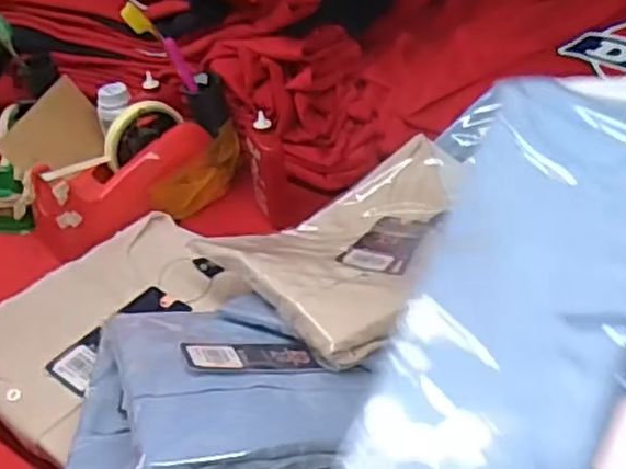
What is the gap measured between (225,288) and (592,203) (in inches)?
17.02

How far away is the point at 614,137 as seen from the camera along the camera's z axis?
1.036 ft

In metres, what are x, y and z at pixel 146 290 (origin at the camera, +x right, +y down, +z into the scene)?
(-0.145, 0.049, 0.660)

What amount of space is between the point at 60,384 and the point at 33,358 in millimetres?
33

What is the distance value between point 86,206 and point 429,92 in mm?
345

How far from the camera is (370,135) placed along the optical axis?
0.769m

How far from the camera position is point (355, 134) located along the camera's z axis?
775 millimetres

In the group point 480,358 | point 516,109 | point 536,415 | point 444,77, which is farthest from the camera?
point 444,77

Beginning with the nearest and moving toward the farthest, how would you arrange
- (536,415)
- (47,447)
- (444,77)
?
(536,415)
(47,447)
(444,77)

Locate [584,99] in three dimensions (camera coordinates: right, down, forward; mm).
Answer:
(124, -62, 344)

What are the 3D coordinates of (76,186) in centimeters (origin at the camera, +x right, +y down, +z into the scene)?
(-22.8, -4.6, 72.8)

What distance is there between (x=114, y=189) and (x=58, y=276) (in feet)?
0.357

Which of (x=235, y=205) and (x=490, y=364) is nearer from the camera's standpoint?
(x=490, y=364)

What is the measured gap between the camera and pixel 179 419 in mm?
430

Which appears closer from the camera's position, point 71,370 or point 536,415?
point 536,415

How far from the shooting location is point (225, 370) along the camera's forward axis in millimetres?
482

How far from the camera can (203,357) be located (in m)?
0.491

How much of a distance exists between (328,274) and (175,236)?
24.8cm

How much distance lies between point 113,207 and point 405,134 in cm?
29.6

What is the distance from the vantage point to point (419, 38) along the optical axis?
79.1 cm

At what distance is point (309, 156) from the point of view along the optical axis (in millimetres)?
804

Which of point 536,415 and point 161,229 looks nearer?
point 536,415

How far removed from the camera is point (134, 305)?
2.118 feet
